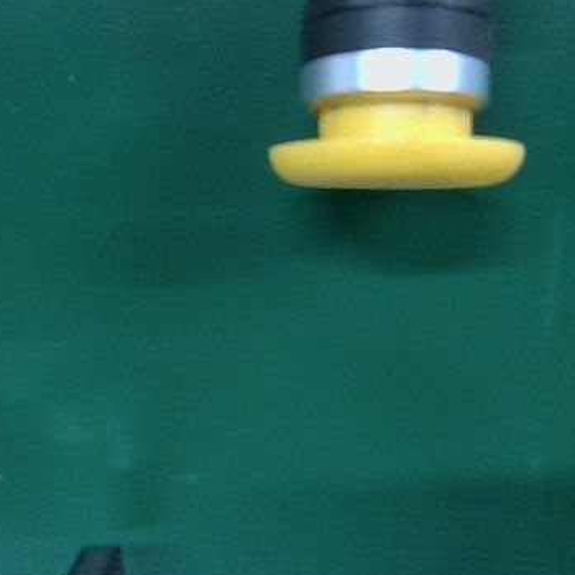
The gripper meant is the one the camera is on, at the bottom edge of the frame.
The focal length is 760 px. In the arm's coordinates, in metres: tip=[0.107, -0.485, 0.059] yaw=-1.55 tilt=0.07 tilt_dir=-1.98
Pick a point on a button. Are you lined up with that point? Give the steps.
Button: at (398, 71)
Where the gripper would land: (350, 559)
Offset right in the image ≈ 0.003 m
Offset up in the image ≈ 0.094 m
Image right, in the arm's axes = (cos(yaw), sin(yaw)) = (cos(-1.55), sin(-1.55)) = (0.021, -1.000)
Image up, in the arm's axes = (-sin(yaw), cos(yaw)) = (1.000, 0.021)
Move = offset right × image right + offset up × image up = 0.003 × (0.021, -1.000) + 0.094 × (1.000, 0.021) = (0.094, -0.001) m
Goal = tip + move = (0.107, -0.485) + (0.094, -0.001) = (0.201, -0.486) m
Length of the move = √(0.094² + (-0.001)²) = 0.094 m
Lined up (within 0.02 m)? 0.094 ≥ 0.02, so no
